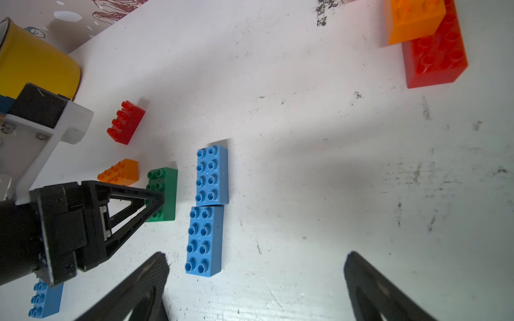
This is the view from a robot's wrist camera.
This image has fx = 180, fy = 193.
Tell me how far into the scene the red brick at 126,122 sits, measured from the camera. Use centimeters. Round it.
30

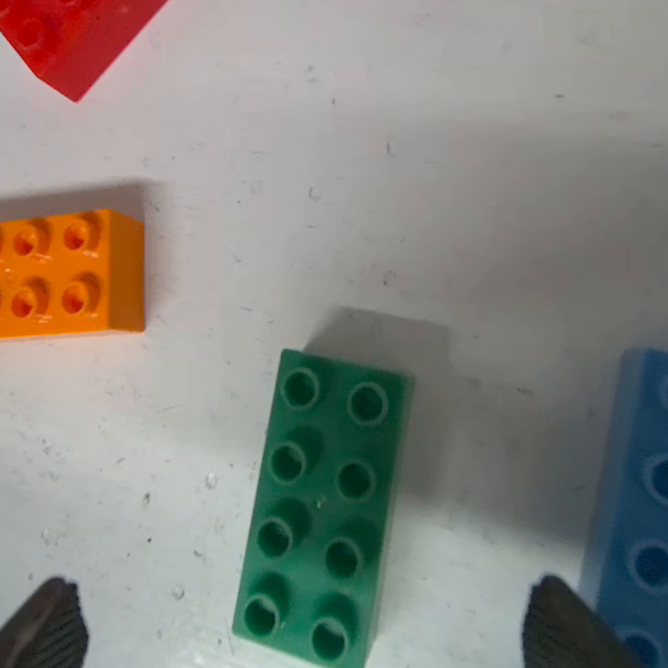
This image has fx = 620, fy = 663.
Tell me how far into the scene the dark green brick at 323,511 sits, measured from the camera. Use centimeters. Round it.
14

